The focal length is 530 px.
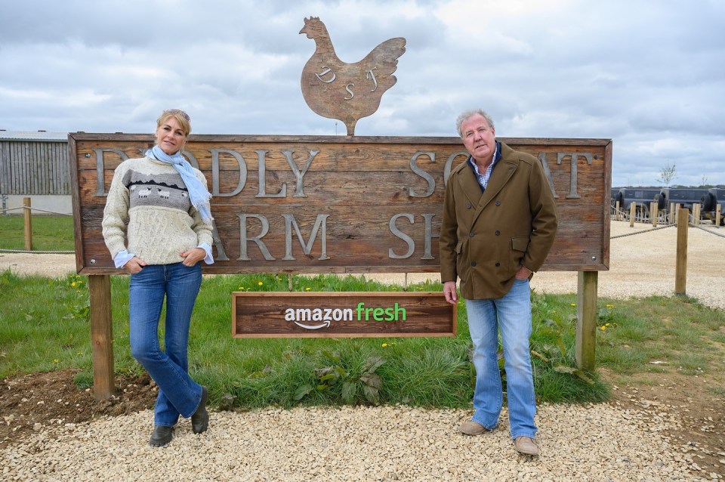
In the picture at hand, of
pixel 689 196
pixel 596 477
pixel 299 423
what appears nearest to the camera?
pixel 596 477

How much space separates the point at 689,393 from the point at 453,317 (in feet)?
6.54

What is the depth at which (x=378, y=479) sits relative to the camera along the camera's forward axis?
2.88m

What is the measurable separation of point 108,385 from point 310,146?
90.4 inches

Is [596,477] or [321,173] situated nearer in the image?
[596,477]

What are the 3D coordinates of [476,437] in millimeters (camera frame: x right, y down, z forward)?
(712, 1228, 3330)

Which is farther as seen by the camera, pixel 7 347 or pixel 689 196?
pixel 689 196

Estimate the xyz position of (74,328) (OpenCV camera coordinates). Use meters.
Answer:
(-2.99, 0.90, 5.51)

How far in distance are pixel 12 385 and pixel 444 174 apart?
12.3 ft

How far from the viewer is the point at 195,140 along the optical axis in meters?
3.80

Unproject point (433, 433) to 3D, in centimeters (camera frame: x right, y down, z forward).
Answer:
(45, 123, 339)

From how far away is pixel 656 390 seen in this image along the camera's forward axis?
419 cm

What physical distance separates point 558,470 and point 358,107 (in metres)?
2.69

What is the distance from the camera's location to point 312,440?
3.30m

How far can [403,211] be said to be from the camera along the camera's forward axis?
3.97m

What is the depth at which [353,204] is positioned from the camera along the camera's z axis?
12.9 ft

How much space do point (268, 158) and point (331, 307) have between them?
1187 mm

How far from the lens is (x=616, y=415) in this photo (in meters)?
3.72

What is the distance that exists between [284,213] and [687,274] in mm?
8439

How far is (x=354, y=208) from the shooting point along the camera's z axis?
3949 millimetres

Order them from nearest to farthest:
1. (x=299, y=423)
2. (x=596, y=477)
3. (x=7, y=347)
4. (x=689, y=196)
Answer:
(x=596, y=477) < (x=299, y=423) < (x=7, y=347) < (x=689, y=196)

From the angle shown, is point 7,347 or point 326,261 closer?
point 326,261

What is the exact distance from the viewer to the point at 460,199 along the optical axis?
3.21 m
